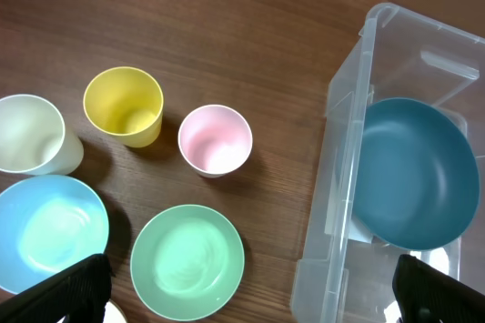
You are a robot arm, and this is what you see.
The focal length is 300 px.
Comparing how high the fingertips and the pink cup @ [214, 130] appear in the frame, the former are lower.
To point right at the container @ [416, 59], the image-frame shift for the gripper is up.
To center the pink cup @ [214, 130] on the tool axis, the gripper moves 50 mm to the left and 52 mm down.
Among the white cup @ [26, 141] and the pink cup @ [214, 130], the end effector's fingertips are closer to the pink cup.
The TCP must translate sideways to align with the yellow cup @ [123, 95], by 153 mm to the left.
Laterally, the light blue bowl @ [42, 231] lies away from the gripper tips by 240 mm to the left.
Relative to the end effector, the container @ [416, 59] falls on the right.
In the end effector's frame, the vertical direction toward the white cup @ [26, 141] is down.
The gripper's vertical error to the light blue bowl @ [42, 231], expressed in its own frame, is 141 mm down.
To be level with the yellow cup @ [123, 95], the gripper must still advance 272 mm.
